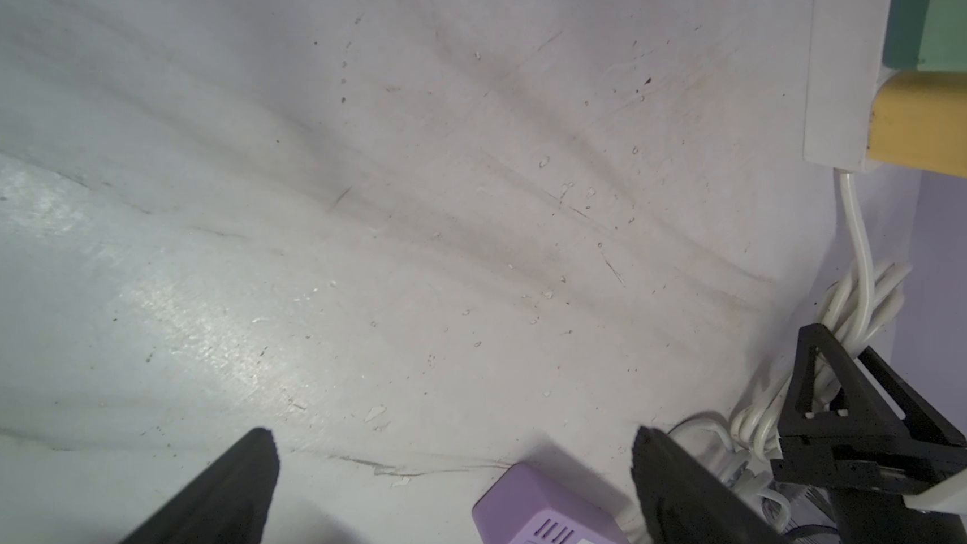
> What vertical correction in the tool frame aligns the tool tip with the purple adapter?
0.175 m down
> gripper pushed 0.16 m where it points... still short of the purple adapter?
no
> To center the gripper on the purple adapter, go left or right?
right
